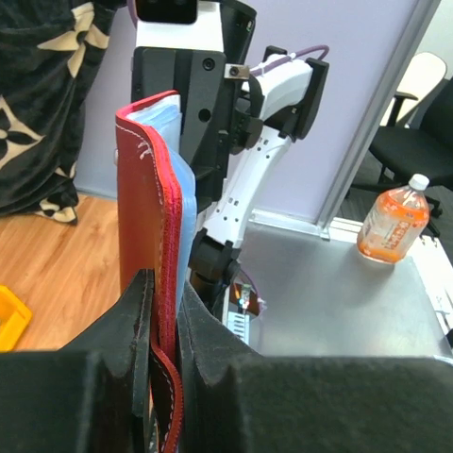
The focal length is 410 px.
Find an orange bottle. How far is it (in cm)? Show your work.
Location: (398, 216)
Edges: (369, 258), (426, 176)
Size in the image = sqrt((426 - 369)**2 + (258 - 176)**2) = 100 px
Physical size ~ 20.2 cm
Depth = focal length * physical size / size in the image = 410 * 20.2 / 100 = 82.8 cm
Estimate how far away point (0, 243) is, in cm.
80.3
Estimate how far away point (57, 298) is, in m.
0.718
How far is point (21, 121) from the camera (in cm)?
71.7
